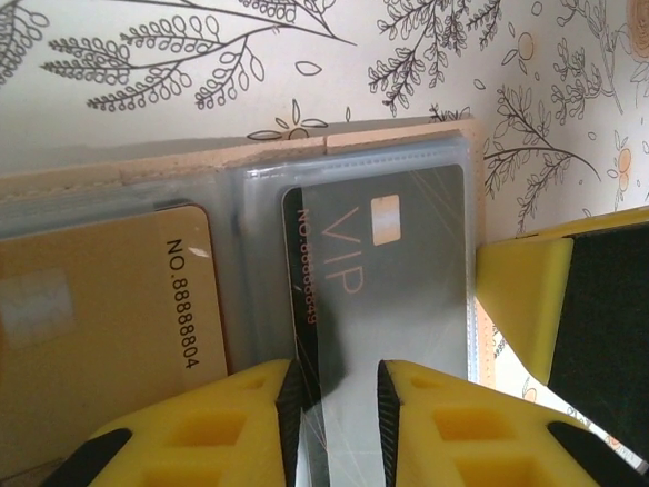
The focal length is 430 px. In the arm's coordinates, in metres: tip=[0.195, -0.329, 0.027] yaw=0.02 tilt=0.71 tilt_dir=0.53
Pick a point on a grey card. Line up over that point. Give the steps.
Grey card: pixel (382, 242)
Going straight down, the gripper lands at: (329, 373)
Error right in the image ≈ 0.016 m
Error up in the image ≈ 0.028 m
Image right, in the arm's axes = (cos(yaw), sin(yaw)) = (cos(0.02), sin(0.02)) = (1.000, 0.020)
Image up, in the arm's axes = (-sin(yaw), cos(yaw)) = (-0.020, 1.000)
Move = error right * image right + error up * image up = 0.016 * (1.000, 0.020) + 0.028 * (-0.020, 1.000) = (0.015, 0.028) m
Target = tip + move = (0.195, -0.329) + (0.015, 0.028) = (0.210, -0.301) m
Length of the move = sqrt(0.015^2 + 0.028^2) = 0.032 m
Lined up already (within 0.02 m)? 0.032 >= 0.02, so no
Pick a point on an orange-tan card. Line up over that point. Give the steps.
Orange-tan card: pixel (83, 309)
Going straight down, the gripper lands at: (329, 373)
Error right in the image ≈ -0.046 m
Error up in the image ≈ 0.024 m
Image right, in the arm's axes = (cos(yaw), sin(yaw)) = (cos(0.02), sin(0.02)) = (1.000, 0.020)
Image up, in the arm's axes = (-sin(yaw), cos(yaw)) = (-0.020, 1.000)
Move = error right * image right + error up * image up = -0.046 * (1.000, 0.020) + 0.024 * (-0.020, 1.000) = (-0.046, 0.023) m
Target = tip + move = (0.195, -0.329) + (-0.046, 0.023) = (0.149, -0.306) m
Length of the move = sqrt((-0.046)^2 + 0.023^2) = 0.051 m
Lined up already (within 0.02 m)? 0.051 >= 0.02, so no
